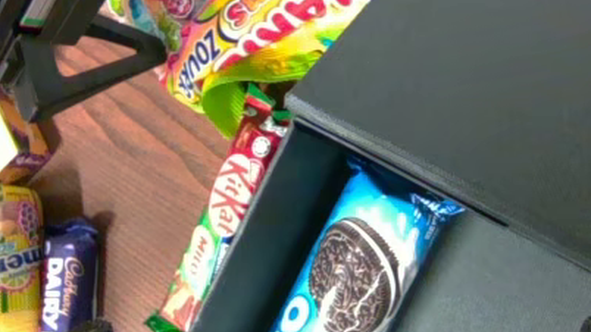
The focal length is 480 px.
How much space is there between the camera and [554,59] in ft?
0.498

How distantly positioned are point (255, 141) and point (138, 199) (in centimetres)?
9.7

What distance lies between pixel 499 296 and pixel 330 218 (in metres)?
0.080

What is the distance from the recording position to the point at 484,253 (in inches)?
7.87

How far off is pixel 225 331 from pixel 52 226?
161 mm

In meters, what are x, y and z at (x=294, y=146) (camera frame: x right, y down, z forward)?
(0.000, -0.007, 0.170)

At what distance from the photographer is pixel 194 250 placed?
0.243 metres

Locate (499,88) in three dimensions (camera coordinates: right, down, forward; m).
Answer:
(0.066, -0.025, 0.150)

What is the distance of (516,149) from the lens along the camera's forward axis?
0.138m

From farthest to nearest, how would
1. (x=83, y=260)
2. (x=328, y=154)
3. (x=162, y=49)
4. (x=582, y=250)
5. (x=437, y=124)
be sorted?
(x=83, y=260) > (x=162, y=49) > (x=328, y=154) > (x=437, y=124) > (x=582, y=250)

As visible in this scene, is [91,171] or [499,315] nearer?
[499,315]

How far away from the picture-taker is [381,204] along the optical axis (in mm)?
184

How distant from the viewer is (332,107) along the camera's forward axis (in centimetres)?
15.9

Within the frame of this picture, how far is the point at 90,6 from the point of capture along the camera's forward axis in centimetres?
17.3

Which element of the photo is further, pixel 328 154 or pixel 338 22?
pixel 338 22

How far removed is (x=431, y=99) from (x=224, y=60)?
0.119 m

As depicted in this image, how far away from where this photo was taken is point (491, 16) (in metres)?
0.167

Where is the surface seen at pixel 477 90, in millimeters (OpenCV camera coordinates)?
(59, -25, 152)

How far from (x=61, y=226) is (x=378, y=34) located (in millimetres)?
225

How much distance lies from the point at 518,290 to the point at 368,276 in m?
0.067

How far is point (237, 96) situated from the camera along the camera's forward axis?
24.8 centimetres

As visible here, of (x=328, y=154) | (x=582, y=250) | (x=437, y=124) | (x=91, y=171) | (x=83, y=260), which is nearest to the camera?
(x=582, y=250)

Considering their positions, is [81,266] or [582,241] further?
[81,266]
